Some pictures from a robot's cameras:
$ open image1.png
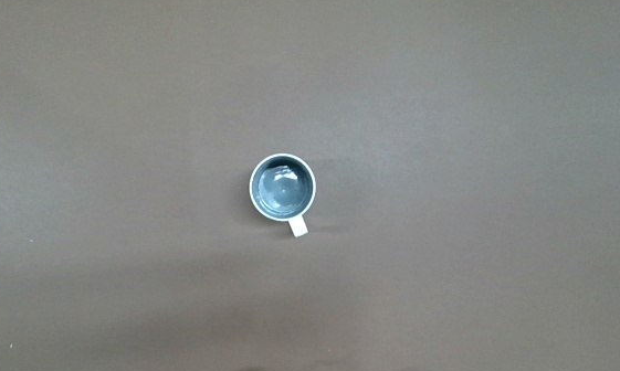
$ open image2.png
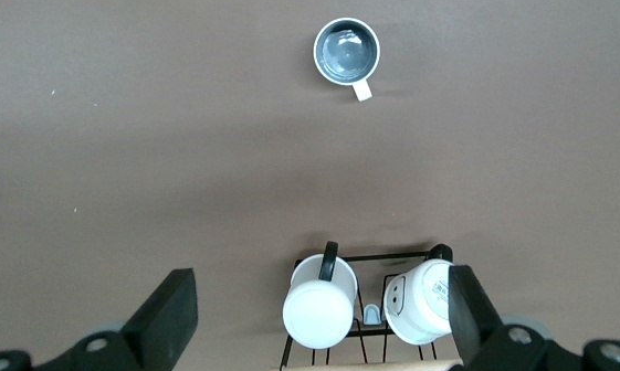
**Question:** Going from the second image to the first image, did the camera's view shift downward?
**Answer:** no

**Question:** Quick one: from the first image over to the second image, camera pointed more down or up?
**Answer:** down

